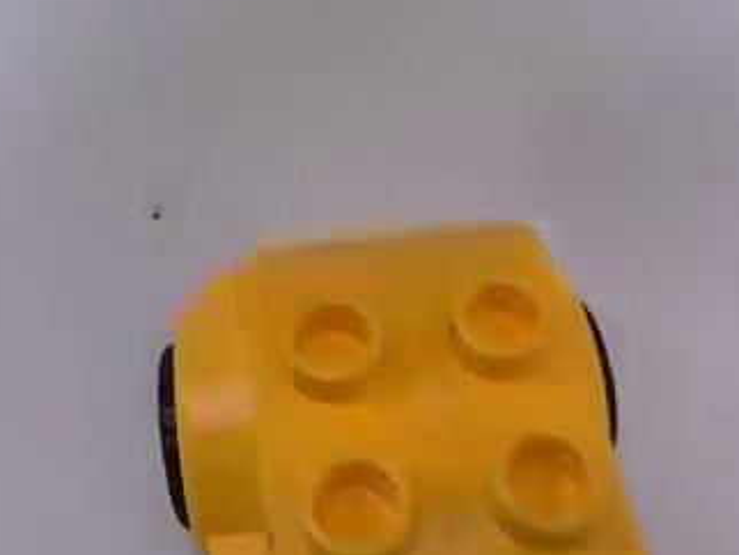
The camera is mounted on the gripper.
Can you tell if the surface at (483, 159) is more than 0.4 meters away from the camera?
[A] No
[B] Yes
A
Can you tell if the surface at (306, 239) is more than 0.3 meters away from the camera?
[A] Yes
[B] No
B
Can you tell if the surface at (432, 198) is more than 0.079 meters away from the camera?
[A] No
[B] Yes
B
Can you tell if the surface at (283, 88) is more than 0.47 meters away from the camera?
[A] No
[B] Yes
A
